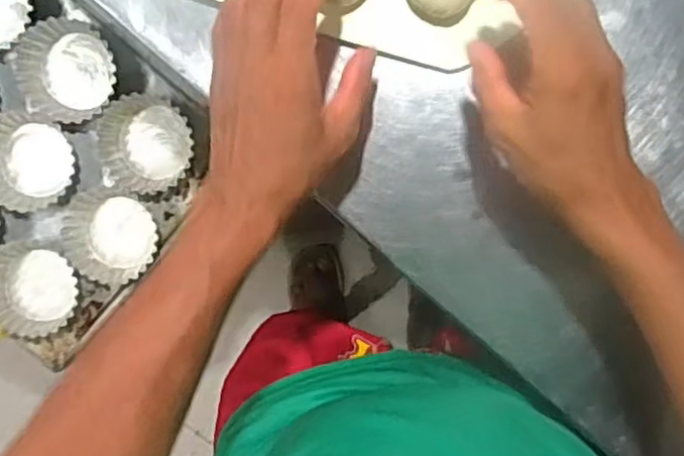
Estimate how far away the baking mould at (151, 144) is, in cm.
68.4
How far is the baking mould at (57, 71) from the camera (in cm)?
67.5
